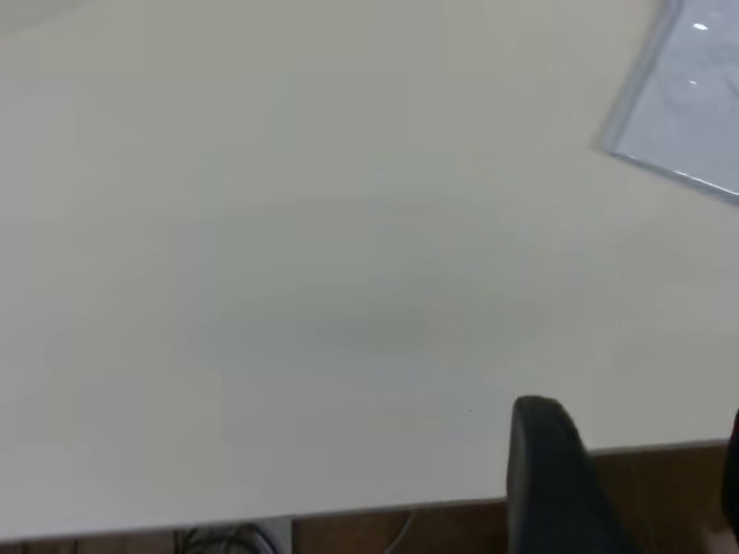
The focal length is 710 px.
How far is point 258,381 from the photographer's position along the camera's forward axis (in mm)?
491

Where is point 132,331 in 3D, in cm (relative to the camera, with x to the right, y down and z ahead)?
(-17.5, 3.3, 50.9)

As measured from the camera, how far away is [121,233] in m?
0.54

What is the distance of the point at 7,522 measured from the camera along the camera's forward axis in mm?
457

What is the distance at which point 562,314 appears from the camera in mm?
505

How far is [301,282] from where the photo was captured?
0.52 meters

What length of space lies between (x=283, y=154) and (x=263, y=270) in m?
0.10

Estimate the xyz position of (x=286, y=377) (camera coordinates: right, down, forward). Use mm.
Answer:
(-63, 64, 491)

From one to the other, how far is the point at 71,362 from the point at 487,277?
11.91 inches

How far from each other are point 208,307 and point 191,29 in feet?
0.88

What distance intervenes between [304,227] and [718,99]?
34.6cm

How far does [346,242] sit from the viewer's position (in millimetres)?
534

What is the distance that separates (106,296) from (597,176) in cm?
38.1

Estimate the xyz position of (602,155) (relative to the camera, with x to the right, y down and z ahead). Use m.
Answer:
(0.176, -0.102, 0.558)

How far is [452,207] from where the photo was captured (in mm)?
544

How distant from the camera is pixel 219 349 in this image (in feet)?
1.65

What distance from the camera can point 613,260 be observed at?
521 millimetres

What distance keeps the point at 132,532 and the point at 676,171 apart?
0.47 meters
